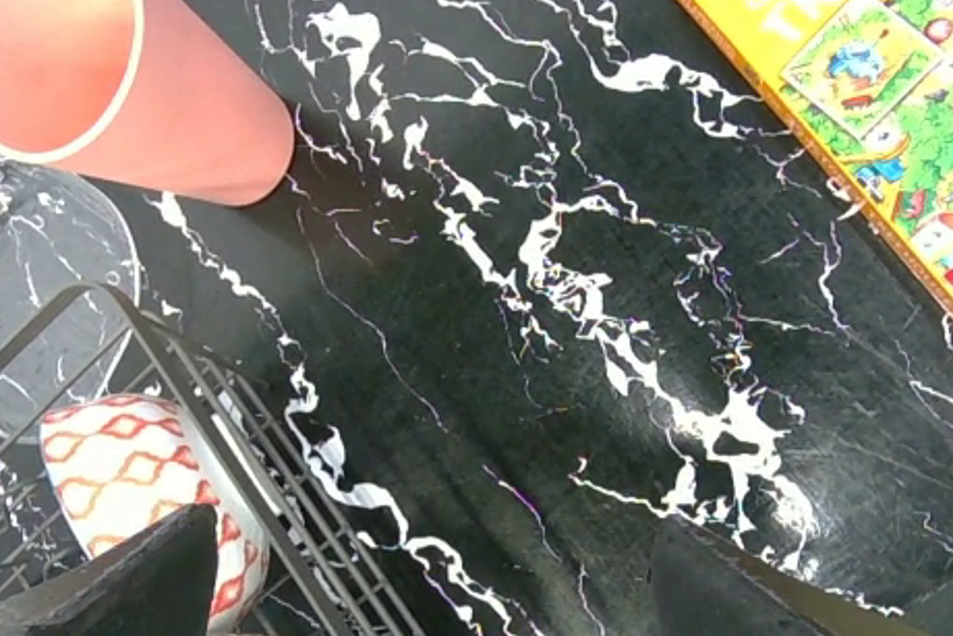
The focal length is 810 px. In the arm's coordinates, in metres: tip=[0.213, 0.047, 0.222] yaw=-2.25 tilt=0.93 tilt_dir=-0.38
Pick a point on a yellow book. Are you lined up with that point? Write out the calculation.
Yellow book: pixel (916, 48)
Spot straight below the gripper: (616, 474)
Error right in the image ≈ 0.112 m
Error up in the image ≈ 0.153 m
Image right, in the arm's axes = (cos(yaw), sin(yaw)) = (cos(-2.25), sin(-2.25)) = (-0.628, -0.778)
Image up, in the arm's axes = (-sin(yaw), cos(yaw)) = (0.778, -0.628)
Move = error right × image right + error up × image up = 0.112 × (-0.628, -0.778) + 0.153 × (0.778, -0.628) = (0.049, -0.183) m
Goal = tip + move = (0.213, 0.047) + (0.049, -0.183) = (0.262, -0.136) m
Length of the move = √(0.049² + (-0.183)²) = 0.189 m
Lined up (within 0.02 m)? 0.189 ≥ 0.02, so no
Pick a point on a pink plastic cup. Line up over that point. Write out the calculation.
Pink plastic cup: pixel (92, 73)
Spot straight below the gripper: (616, 474)
Error right in the image ≈ -0.207 m
Error up in the image ≈ 0.175 m
Image right, in the arm's axes = (cos(yaw), sin(yaw)) = (cos(-2.25), sin(-2.25)) = (-0.628, -0.778)
Image up, in the arm's axes = (-sin(yaw), cos(yaw)) = (0.778, -0.628)
Move = error right × image right + error up × image up = -0.207 × (-0.628, -0.778) + 0.175 × (0.778, -0.628) = (0.266, 0.051) m
Goal = tip + move = (0.213, 0.047) + (0.266, 0.051) = (0.479, 0.098) m
Length of the move = √(0.266² + 0.051²) = 0.271 m
Lined up to begin with (within 0.02 m)? 0.271 ≥ 0.02, so no
